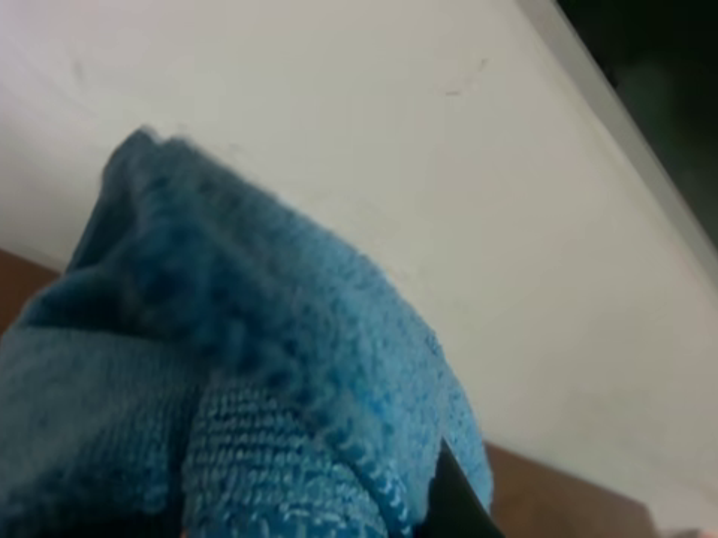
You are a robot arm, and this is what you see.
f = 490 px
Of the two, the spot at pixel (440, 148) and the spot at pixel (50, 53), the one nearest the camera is the spot at pixel (50, 53).
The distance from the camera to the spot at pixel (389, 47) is 329 mm.
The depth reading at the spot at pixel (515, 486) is 689 mm.
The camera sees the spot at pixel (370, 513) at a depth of 60 mm.
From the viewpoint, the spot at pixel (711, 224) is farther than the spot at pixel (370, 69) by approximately 136 mm.
